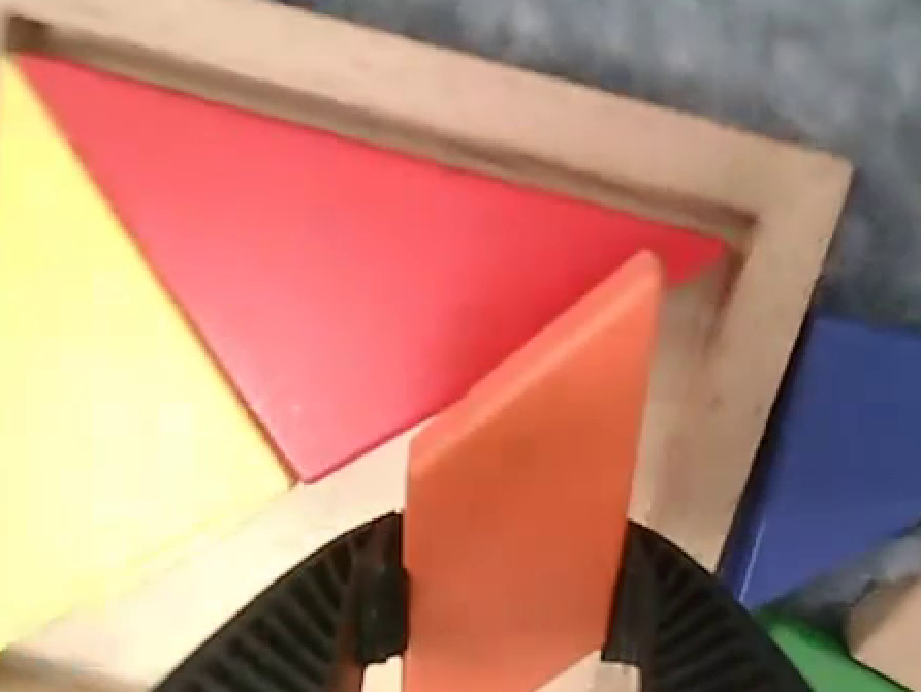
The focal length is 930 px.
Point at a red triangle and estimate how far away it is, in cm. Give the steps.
Pixel: (360, 259)
Endpoints: (287, 466), (373, 147)
Size in the image = √((373 - 287)² + (466 - 147)²) = 330 px
Physical size ≈ 4.7 cm
Depth = focal length × physical size / size in the image = 930 × 4.7 / 330 = 13.2 cm
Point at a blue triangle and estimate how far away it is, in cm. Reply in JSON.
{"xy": [895, 434], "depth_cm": 13.1}
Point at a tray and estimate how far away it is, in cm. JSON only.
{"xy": [775, 341], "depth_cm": 12.7}
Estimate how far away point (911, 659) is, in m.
0.141
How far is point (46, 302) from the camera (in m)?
0.130
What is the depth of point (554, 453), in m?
0.106
